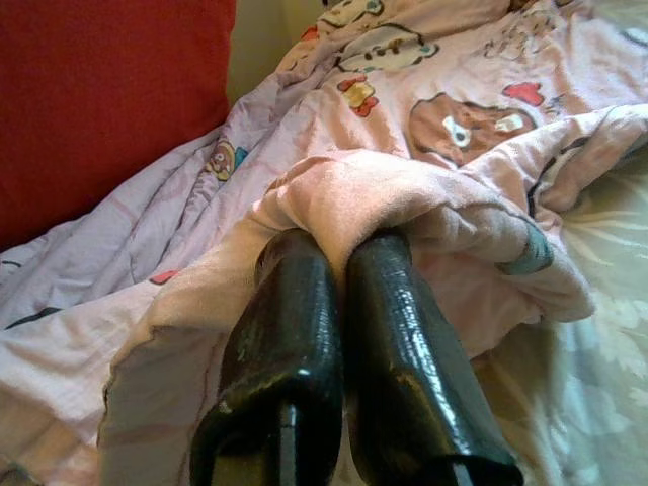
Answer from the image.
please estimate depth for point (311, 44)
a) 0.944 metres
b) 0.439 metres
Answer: a)
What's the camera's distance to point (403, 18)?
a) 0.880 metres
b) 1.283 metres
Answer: a)
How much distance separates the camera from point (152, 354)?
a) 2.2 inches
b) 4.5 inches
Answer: b)
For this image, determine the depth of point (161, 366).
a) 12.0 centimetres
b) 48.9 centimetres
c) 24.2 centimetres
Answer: a)
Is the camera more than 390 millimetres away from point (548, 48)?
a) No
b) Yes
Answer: b)
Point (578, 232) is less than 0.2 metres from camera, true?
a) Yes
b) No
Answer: b)
